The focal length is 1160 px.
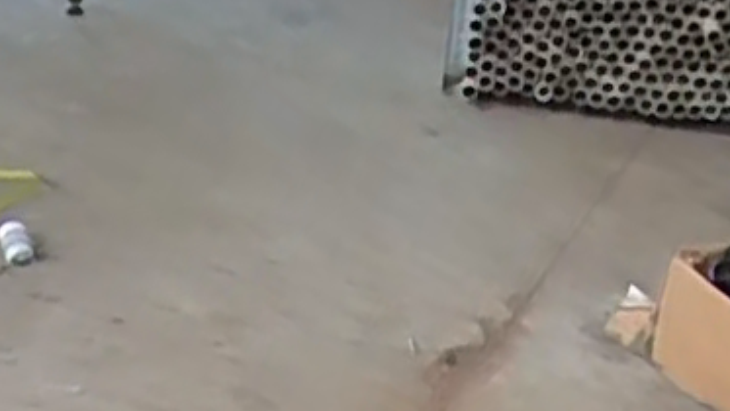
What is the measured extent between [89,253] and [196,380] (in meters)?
0.297

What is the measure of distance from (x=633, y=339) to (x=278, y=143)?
616 mm

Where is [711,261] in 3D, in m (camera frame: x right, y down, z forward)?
(0.360, 0.058, 1.212)

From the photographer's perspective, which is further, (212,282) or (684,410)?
(212,282)

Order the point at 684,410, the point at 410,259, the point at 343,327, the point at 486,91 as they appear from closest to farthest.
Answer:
the point at 684,410 < the point at 343,327 < the point at 410,259 < the point at 486,91

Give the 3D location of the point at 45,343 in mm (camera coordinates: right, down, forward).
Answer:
(-336, 145, 1230)

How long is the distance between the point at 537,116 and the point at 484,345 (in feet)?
2.446

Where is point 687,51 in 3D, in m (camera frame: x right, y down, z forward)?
(0.532, -0.253, 1.913)

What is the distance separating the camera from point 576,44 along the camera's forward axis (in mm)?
1881

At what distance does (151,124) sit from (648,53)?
0.824 meters

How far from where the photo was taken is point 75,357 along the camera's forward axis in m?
1.213

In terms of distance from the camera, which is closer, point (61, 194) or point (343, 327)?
point (343, 327)

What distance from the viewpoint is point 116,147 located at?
1638 millimetres

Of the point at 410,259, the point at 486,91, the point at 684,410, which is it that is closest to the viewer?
the point at 684,410

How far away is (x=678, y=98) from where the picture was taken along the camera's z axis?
1941 mm

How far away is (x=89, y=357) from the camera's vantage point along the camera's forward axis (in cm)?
121.5

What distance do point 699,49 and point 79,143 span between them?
1003 mm

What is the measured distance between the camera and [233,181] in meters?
1.603

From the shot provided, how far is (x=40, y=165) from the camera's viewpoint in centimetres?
161.1

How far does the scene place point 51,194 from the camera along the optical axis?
5.037 ft

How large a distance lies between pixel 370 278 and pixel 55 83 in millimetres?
783

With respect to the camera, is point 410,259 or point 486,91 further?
point 486,91

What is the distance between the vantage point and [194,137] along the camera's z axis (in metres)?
1.679
